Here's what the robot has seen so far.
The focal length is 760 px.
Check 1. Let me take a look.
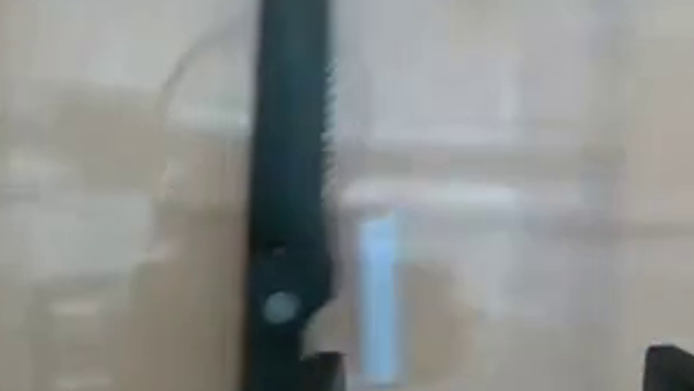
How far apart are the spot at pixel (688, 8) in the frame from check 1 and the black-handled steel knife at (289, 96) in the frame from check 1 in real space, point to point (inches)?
4.1 inches
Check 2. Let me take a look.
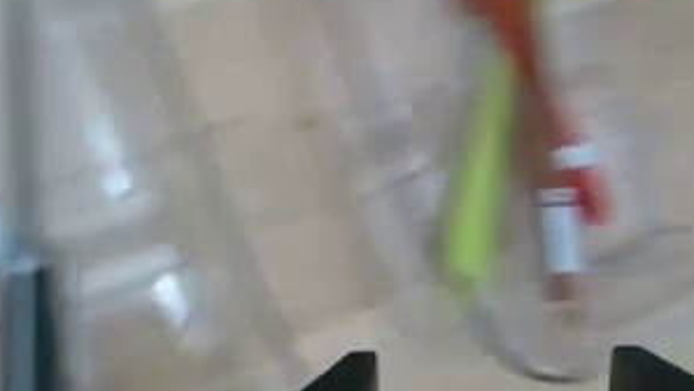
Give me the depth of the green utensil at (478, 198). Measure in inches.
12.8 inches
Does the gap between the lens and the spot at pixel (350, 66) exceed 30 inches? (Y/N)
N
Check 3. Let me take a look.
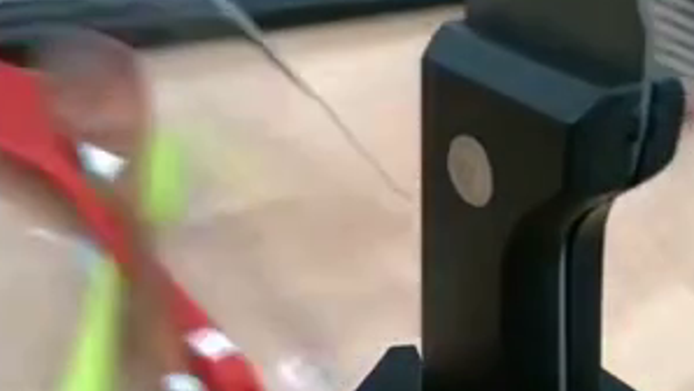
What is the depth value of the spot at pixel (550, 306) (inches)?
2.7 inches
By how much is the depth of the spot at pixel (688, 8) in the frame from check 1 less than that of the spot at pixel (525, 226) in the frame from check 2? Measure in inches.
6.0 inches
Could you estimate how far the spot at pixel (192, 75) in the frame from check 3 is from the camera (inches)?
15.9 inches
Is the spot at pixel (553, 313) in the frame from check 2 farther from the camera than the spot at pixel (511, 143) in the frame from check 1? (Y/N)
Y
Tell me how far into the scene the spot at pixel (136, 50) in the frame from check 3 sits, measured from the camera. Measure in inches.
15.8 inches
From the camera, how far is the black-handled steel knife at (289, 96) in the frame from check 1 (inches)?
6.8 inches
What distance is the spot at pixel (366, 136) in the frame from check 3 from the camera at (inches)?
16.4 inches
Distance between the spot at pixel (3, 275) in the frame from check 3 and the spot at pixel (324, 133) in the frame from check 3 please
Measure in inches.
7.0 inches
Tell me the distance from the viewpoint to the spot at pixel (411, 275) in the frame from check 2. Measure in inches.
12.7 inches
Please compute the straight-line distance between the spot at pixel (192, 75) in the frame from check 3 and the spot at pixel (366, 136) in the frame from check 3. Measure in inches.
3.8 inches
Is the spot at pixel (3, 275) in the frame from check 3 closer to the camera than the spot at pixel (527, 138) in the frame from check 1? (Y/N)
N
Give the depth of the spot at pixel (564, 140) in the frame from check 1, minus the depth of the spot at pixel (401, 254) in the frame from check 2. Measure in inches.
-5.5 inches
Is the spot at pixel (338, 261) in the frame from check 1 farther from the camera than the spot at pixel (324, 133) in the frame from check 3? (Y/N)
N
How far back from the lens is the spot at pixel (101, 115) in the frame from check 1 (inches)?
6.6 inches
